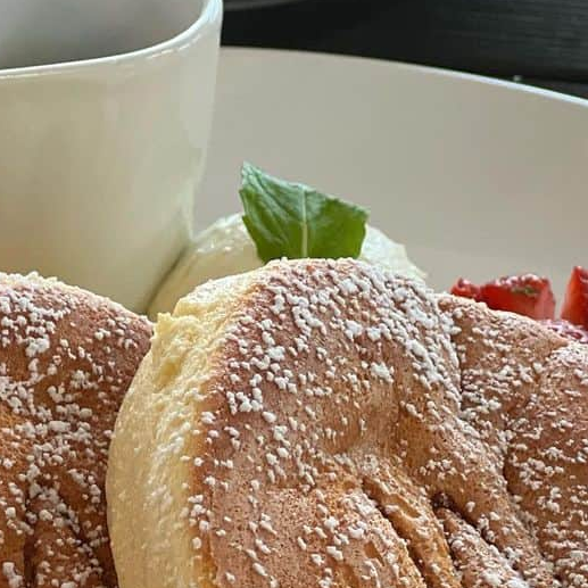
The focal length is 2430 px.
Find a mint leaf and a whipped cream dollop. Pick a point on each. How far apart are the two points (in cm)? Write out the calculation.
Mint leaf: at (298, 218), depth: about 47.4 cm
Whipped cream dollop: at (243, 258), depth: about 49.1 cm
Offset in the image plane: about 1.2 cm
Depth offset = 49.1 - 47.4 = 1.7 cm
Distance = sqrt(offset in the image plane^2 + depth offset^2) = sqrt(1.2^2 + 1.7^2) = 2.1 cm
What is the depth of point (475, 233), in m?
0.540
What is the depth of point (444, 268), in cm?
53.3
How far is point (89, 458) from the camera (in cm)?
40.2
